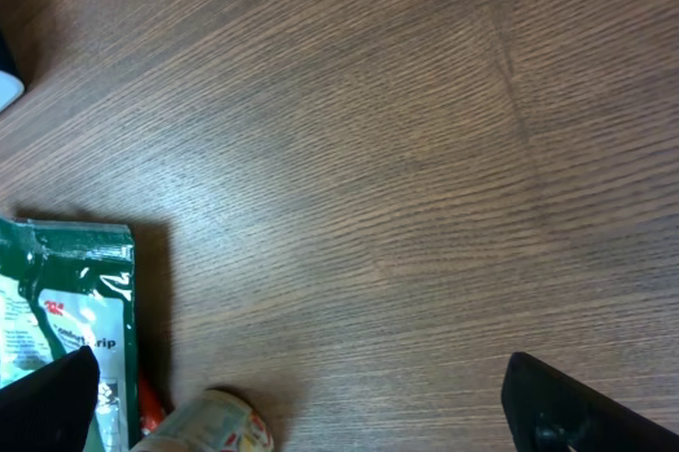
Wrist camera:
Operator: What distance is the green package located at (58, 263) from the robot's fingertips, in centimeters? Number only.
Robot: 20.9
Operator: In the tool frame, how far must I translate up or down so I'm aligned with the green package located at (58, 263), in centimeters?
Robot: down: 5.6
